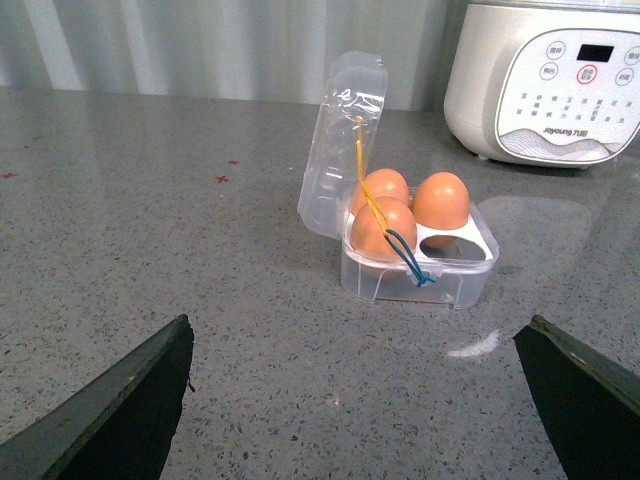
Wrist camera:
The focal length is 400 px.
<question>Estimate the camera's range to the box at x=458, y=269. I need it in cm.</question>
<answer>23.4</answer>
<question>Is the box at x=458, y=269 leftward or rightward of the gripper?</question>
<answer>right</answer>
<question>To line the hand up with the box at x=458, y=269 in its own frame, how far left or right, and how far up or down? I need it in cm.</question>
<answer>right: 7.3, then down: 5.9</answer>
